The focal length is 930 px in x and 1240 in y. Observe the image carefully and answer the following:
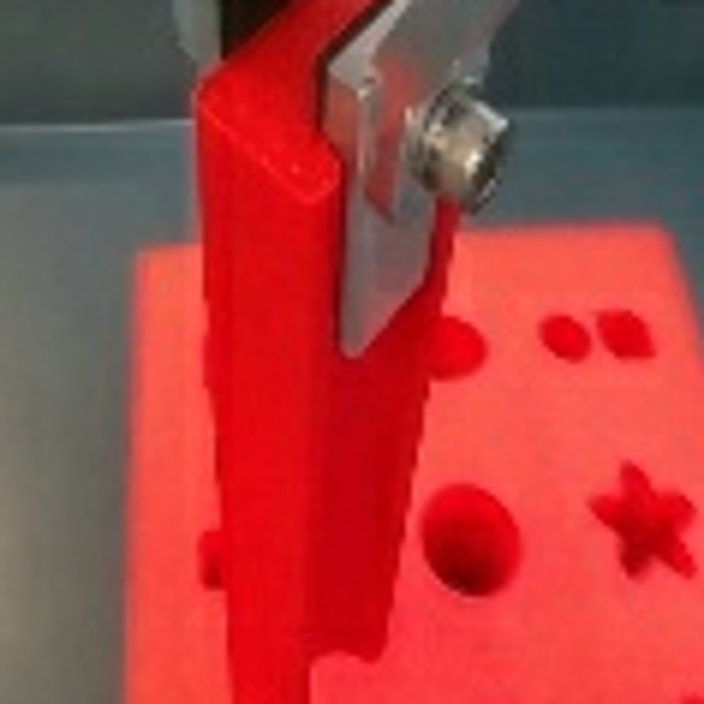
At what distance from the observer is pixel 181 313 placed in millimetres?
378

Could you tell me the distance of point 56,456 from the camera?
1.304 feet

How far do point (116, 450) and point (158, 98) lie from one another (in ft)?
0.557

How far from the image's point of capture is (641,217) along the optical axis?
0.501m

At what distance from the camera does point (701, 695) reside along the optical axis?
31.5 centimetres

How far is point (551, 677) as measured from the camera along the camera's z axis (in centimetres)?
31.3

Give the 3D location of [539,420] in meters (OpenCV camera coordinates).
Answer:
(0.071, 0.020, 0.366)

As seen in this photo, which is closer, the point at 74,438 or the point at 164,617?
the point at 164,617

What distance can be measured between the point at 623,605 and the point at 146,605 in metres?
0.165

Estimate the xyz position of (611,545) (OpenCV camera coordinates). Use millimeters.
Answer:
(92, 53, 341)

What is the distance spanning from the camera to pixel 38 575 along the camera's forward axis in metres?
0.368

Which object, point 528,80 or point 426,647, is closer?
point 426,647

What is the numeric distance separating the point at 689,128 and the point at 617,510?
24.5 cm

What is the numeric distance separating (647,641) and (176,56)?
1.060 feet

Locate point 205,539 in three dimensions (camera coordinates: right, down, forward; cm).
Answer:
(-5.2, 5.1, 32.8)

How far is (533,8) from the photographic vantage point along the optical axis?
50.8 cm

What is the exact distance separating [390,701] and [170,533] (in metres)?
0.089

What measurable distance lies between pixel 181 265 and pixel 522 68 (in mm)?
228

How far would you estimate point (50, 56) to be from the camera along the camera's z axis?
48.5 centimetres

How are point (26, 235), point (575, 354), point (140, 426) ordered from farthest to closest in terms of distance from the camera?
point (26, 235)
point (575, 354)
point (140, 426)

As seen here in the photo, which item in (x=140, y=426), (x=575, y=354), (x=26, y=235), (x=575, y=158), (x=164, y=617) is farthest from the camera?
(x=575, y=158)

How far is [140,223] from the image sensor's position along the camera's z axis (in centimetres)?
47.1

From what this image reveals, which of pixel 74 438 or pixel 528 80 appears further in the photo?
pixel 528 80
